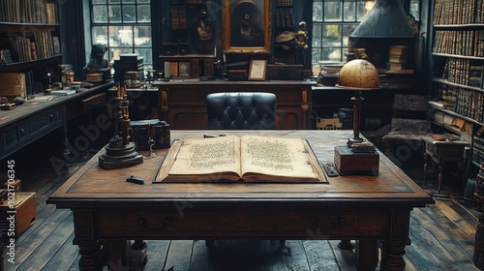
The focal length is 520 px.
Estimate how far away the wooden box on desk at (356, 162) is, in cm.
242.6
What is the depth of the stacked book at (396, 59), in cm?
624.2
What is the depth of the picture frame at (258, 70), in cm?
591.0
